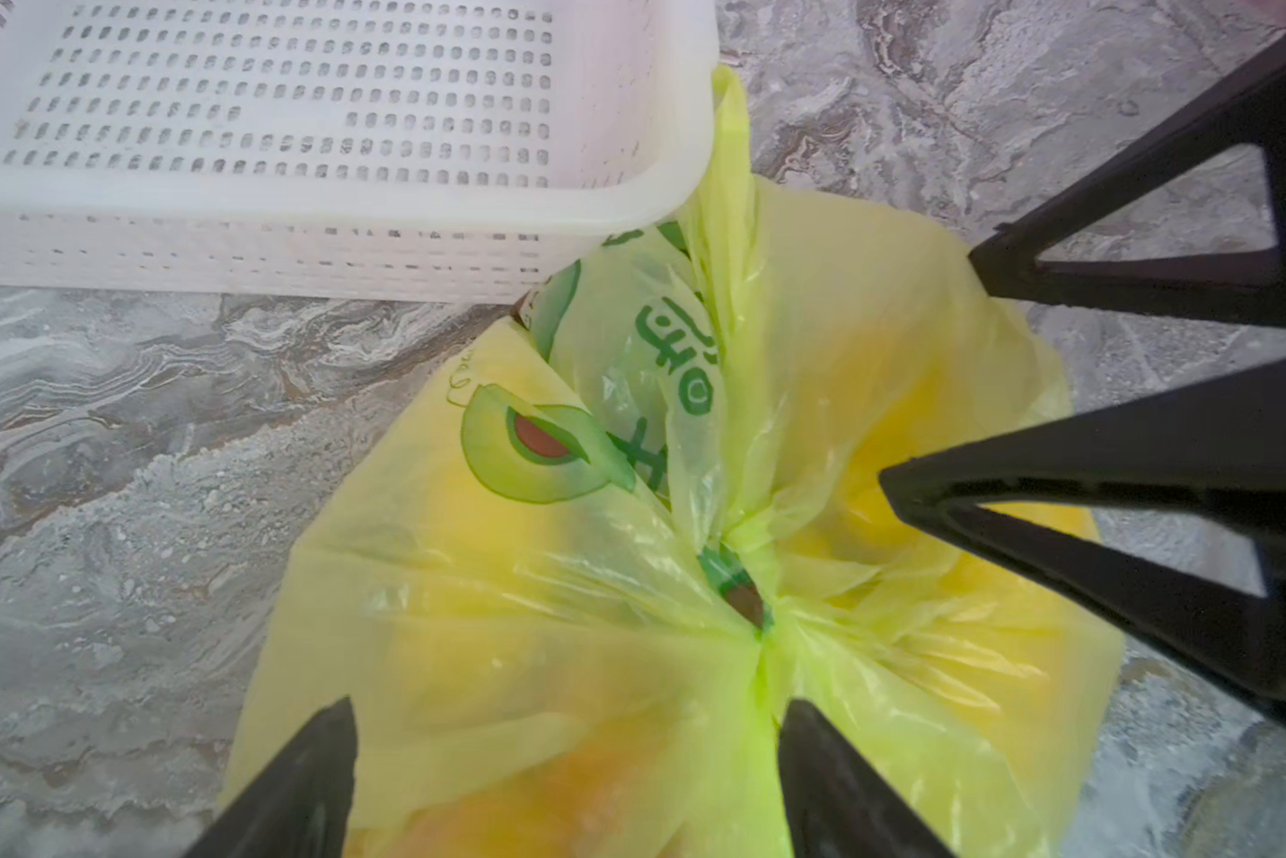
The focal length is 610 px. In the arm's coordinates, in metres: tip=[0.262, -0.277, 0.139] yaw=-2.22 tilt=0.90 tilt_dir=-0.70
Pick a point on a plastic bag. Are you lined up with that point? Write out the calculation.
Plastic bag: at (505, 606)
Where the gripper would land if lowered straight down: (553, 729)
Error right in the picture ~ -0.010 m
Error up in the picture ~ 0.021 m
Picture right, in the arm's axes = (cos(yaw), sin(yaw)) = (cos(-2.22), sin(-2.22)) = (-0.605, -0.797)
Picture up, in the arm's axes = (-sin(yaw), cos(yaw)) = (0.797, -0.605)
Move = error right * picture right + error up * picture up = -0.010 * (-0.605, -0.797) + 0.021 * (0.797, -0.605) = (0.023, -0.005) m
New position = tip + move = (0.262, -0.277) + (0.023, -0.005) = (0.285, -0.282) m
Length of the move = sqrt(0.023**2 + (-0.005)**2) = 0.024 m
Lined up (within 0.02 m)? 0.024 >= 0.02, so no
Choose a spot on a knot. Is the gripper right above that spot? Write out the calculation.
Knot: at (747, 606)
Where the gripper would land if lowered straight down: (553, 729)
Error right in the picture ~ 0.047 m
Error up in the picture ~ 0.023 m
Picture right, in the arm's axes = (cos(yaw), sin(yaw)) = (cos(-2.22), sin(-2.22)) = (-0.605, -0.797)
Picture up, in the arm's axes = (-sin(yaw), cos(yaw)) = (0.797, -0.605)
Move = error right * picture right + error up * picture up = 0.047 * (-0.605, -0.797) + 0.023 * (0.797, -0.605) = (-0.010, -0.051) m
New position = tip + move = (0.262, -0.277) + (-0.010, -0.051) = (0.252, -0.328) m
Length of the move = sqrt((-0.010)**2 + (-0.051)**2) = 0.052 m
Lined up (within 0.02 m)? 0.052 >= 0.02, so no
